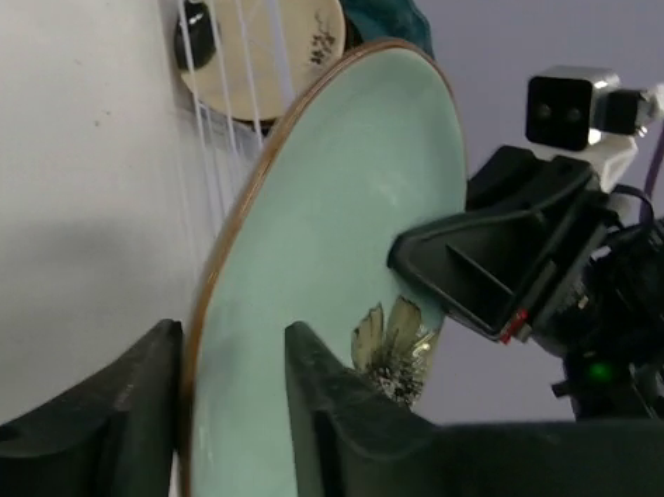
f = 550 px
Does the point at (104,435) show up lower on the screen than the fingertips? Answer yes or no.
Yes.
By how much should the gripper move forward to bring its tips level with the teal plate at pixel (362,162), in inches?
Roughly 2.9 in ahead of the tips.
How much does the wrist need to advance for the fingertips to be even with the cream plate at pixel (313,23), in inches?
Close to 15.5 in.
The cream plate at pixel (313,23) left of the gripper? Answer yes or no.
No
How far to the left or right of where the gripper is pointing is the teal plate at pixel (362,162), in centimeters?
Maybe 4.4 cm to the right.
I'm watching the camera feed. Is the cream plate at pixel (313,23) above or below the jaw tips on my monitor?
The cream plate at pixel (313,23) appears above the jaw tips in the photo.
